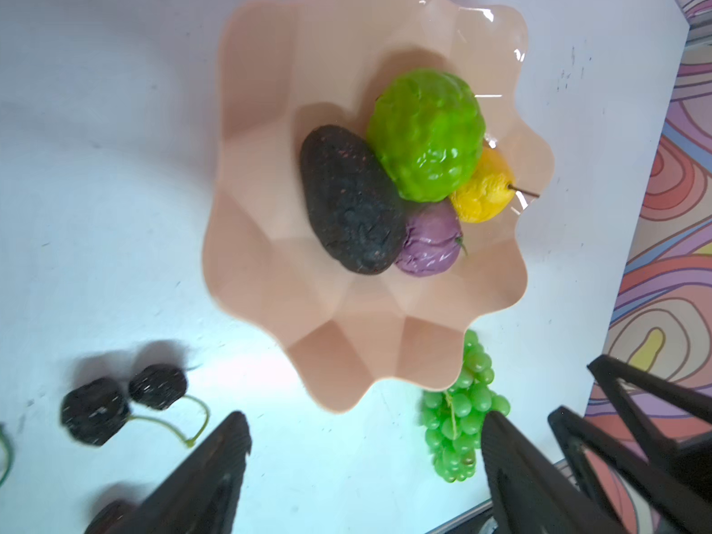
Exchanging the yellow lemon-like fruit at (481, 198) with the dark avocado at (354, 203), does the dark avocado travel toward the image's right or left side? right
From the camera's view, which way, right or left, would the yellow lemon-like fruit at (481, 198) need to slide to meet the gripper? left
